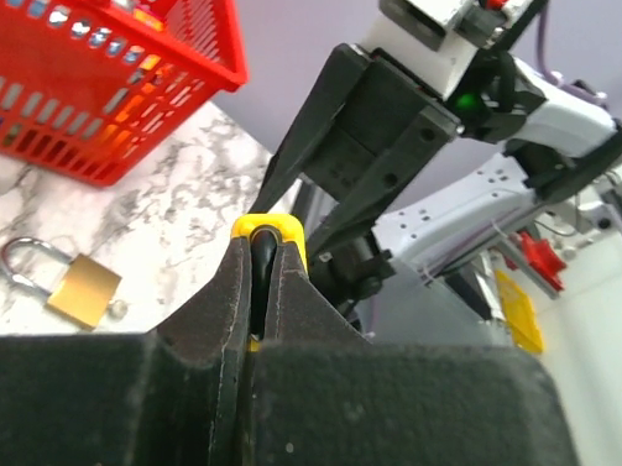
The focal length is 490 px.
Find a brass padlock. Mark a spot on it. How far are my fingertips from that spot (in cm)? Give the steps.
Where the fingertips would meet: pixel (266, 251), depth ≈ 14.9 cm
Brass padlock: pixel (82, 296), depth ≈ 45.9 cm
Ahead = object depth - fingertip depth = 45.9 - 14.9 = 31.0 cm
Right of the fingertips ≈ -18.9 cm
Down from the fingertips ≈ 8.2 cm
Straight-line distance = √(ahead² + right² + down²) = √(31.0² + (-18.9)² + 8.2²) = 37.2 cm
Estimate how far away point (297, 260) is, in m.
0.123
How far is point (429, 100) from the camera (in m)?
0.262
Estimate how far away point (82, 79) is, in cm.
43.7
